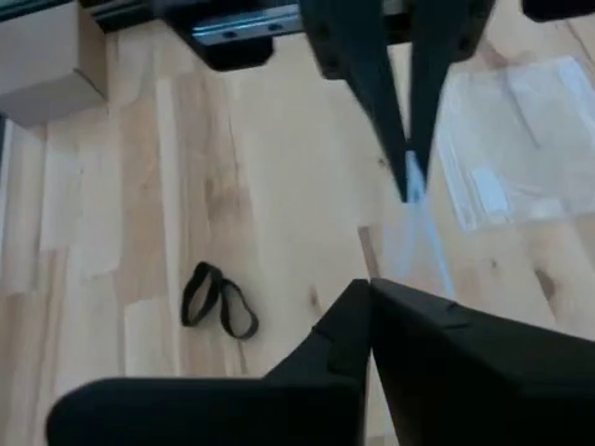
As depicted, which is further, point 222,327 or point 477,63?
point 477,63

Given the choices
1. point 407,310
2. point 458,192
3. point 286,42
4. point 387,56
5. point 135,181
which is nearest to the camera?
point 407,310

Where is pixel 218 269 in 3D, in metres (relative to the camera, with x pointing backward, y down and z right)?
(-0.360, 0.041, -0.068)

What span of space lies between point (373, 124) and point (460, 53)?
5.1 cm

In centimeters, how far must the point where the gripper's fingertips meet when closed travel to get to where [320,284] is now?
23.5

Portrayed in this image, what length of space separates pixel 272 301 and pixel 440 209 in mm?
166

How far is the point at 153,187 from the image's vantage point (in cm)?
41.1

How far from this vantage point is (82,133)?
1.494ft

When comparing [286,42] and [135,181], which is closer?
[135,181]

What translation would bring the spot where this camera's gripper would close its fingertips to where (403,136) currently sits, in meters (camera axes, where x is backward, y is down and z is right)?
(-0.037, -0.051, 0.020)

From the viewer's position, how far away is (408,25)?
0.488 feet

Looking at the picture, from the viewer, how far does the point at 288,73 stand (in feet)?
1.408

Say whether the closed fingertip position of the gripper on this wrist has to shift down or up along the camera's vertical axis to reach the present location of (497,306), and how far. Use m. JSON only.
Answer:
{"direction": "down", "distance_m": 0.047}

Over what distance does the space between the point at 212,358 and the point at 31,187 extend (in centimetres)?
27.8

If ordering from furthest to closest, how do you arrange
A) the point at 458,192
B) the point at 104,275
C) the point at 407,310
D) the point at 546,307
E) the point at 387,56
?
the point at 104,275 → the point at 458,192 → the point at 546,307 → the point at 387,56 → the point at 407,310

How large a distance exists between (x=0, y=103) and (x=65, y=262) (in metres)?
0.186

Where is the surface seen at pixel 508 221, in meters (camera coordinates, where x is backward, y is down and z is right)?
(-0.327, -0.002, 0.180)

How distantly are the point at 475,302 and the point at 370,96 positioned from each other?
0.751 feet

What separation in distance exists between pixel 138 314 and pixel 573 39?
49.2 cm

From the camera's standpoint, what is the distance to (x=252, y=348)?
334 mm

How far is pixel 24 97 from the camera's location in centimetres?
43.6

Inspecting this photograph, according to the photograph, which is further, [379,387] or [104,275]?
[104,275]

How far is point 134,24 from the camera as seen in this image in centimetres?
50.2

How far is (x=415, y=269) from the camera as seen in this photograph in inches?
12.93

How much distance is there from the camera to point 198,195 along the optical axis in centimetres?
39.7

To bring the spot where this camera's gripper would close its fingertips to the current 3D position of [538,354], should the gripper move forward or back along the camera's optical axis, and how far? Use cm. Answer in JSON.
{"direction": "back", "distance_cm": 5.5}

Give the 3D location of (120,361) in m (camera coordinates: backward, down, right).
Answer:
(-0.353, 0.118, -0.150)
